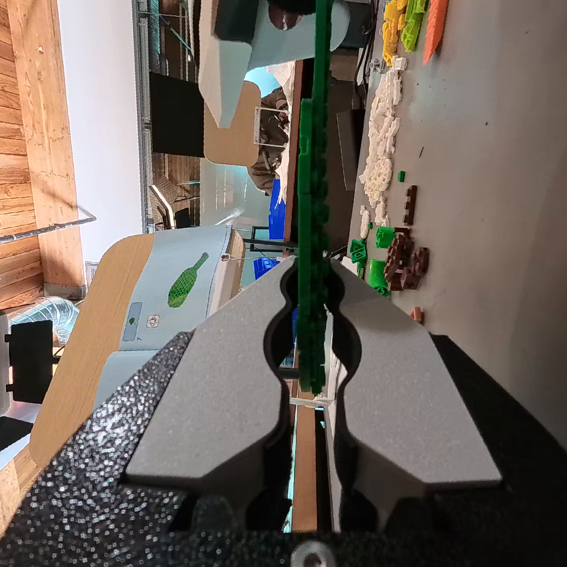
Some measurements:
farther target (pixel (127, 359), pixel (230, 194)): Pixel (230, 194)
range pixel (37, 198) to pixel (424, 363): 4.68 meters
measured depth of pixel (35, 204): 4.01 meters
camera range to pixel (195, 42): 0.19 meters
